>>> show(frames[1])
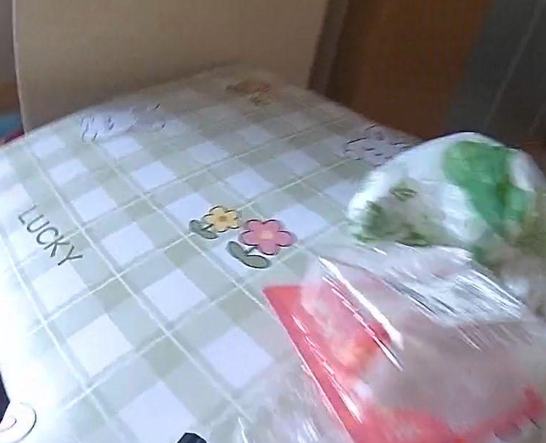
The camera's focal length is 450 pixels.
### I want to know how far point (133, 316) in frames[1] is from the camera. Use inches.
Estimated at 11.2 inches.

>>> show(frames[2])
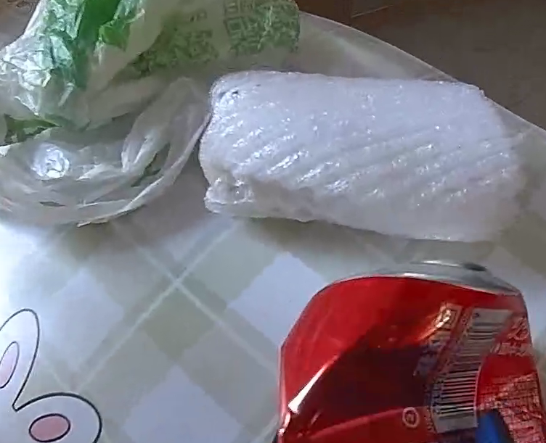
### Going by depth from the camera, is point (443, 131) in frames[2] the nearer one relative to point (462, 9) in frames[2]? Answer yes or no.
Yes

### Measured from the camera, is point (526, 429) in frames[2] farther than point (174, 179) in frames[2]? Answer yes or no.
No

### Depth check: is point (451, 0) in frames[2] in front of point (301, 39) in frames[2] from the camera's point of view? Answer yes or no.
No

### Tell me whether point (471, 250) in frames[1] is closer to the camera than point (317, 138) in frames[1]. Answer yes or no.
Yes

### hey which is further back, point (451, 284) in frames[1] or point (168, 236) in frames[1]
That would be point (168, 236) in frames[1].

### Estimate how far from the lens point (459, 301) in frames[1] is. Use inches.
Looks like 8.2 inches.

